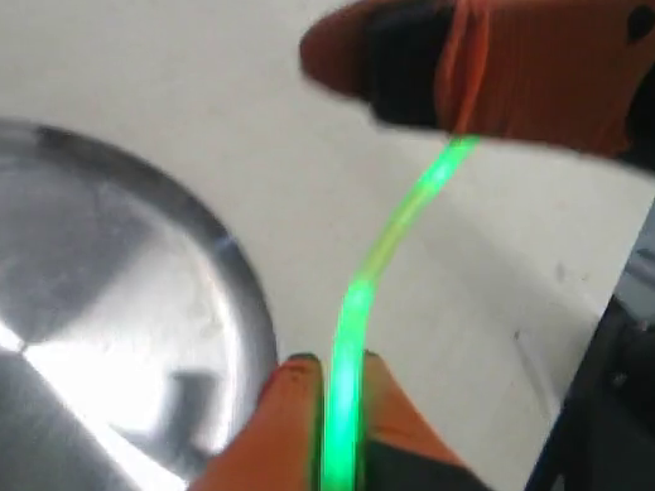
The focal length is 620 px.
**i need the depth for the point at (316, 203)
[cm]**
40.9 cm

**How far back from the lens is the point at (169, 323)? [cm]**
31.2 cm

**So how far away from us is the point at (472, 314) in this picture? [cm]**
44.3 cm

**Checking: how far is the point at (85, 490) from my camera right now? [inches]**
10.4 in

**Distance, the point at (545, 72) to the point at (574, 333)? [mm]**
401 mm

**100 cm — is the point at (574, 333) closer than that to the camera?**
yes

